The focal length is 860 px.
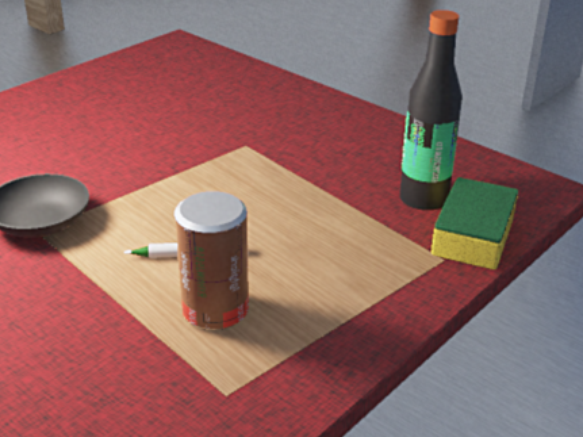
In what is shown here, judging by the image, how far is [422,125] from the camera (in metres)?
0.956

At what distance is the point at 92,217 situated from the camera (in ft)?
3.252

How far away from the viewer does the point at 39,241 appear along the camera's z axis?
0.952 m

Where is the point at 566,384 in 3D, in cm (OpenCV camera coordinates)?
(55.1, 33.4, 170.8)

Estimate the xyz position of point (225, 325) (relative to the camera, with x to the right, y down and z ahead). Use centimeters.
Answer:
(-6.3, 10.3, 82.5)

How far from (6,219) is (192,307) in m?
0.287

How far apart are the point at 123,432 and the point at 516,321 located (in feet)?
4.294

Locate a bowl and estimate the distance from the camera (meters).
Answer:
[37,204], 1.003 meters

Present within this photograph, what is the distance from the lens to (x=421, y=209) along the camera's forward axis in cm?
101.4

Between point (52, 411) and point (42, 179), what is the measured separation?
353 millimetres

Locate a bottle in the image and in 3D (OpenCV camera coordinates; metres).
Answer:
(433, 119), at (0.158, -0.110, 0.947)

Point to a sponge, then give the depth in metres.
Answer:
[475, 222], 0.919 metres

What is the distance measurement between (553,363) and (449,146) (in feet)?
3.106

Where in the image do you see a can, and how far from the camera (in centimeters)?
(213,259), 77.9 centimeters

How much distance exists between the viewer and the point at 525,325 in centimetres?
185.8

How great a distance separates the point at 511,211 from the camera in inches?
37.50

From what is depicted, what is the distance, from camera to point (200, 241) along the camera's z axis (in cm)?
76.9

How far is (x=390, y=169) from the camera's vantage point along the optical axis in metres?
1.092
